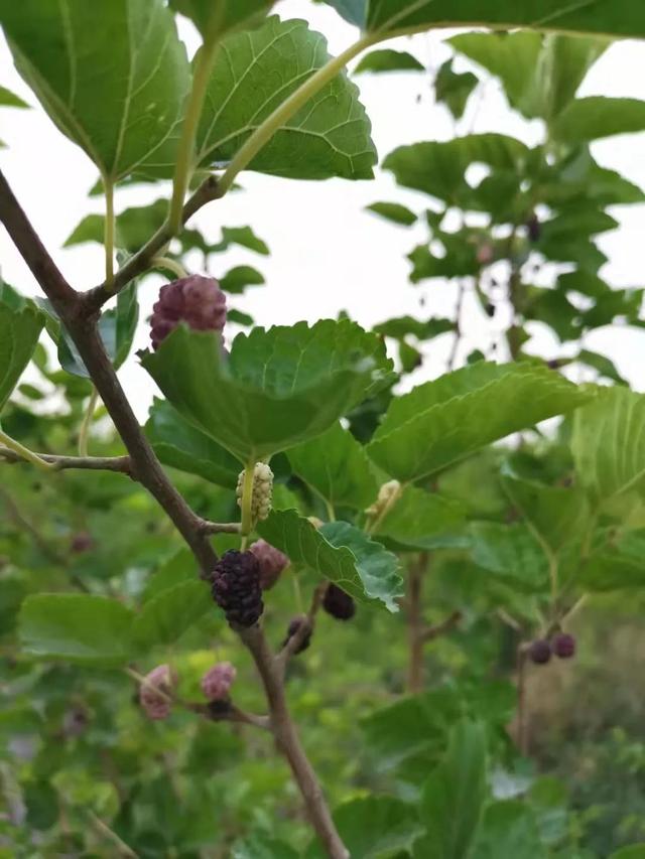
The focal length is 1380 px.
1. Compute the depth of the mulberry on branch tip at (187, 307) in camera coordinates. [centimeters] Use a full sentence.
In camera coordinates, the mulberry on branch tip at (187, 307) has a depth of 25.5cm.
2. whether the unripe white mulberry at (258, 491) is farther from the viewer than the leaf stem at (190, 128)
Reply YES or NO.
YES
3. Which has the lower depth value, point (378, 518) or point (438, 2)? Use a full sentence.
Depth-wise, of point (378, 518) and point (438, 2), the nearer is point (438, 2).
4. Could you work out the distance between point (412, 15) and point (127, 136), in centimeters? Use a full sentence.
The distance from point (412, 15) to point (127, 136) is 5.8cm.
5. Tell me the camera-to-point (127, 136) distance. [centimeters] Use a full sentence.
Point (127, 136) sits 25.4cm from the camera.
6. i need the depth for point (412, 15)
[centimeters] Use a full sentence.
The depth of point (412, 15) is 23.2cm.
